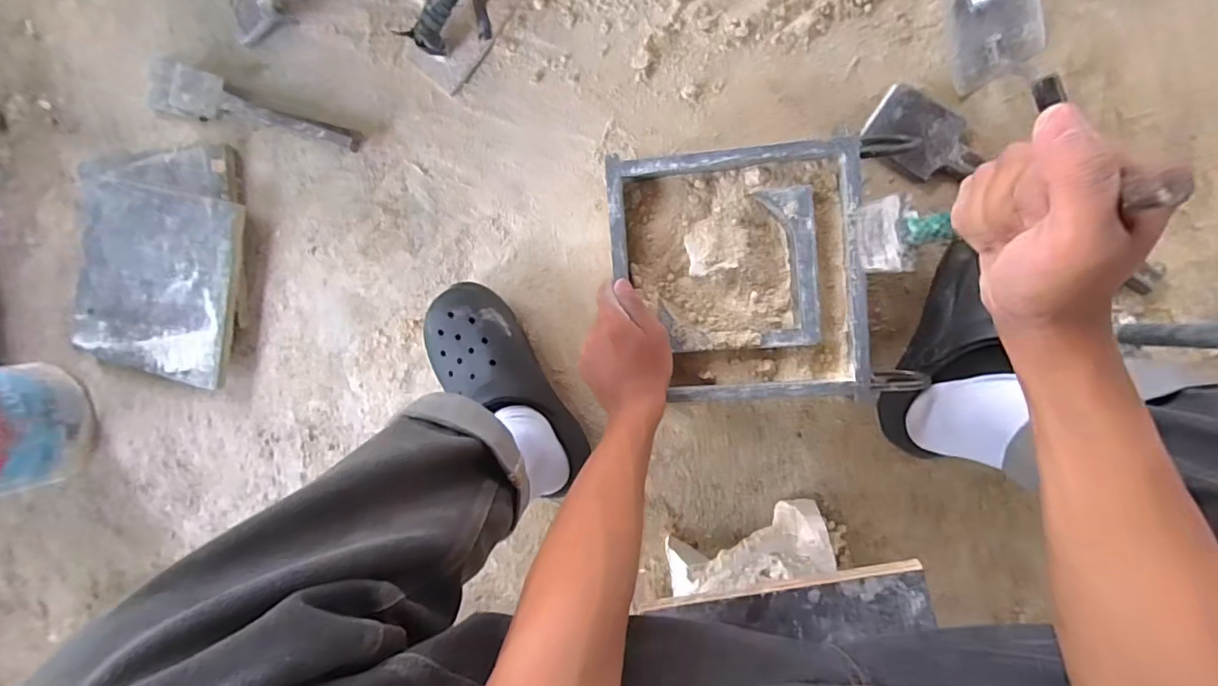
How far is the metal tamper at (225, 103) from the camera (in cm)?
71.1
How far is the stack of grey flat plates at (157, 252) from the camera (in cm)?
74.7
